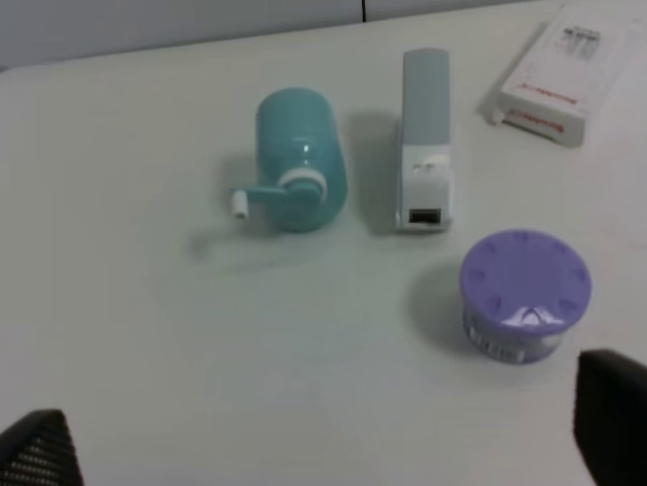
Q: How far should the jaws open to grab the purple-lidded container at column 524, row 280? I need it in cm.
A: 7.2 cm
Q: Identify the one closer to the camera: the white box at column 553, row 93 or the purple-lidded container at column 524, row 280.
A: the purple-lidded container
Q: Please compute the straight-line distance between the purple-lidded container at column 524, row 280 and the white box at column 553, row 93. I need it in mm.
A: 215 mm
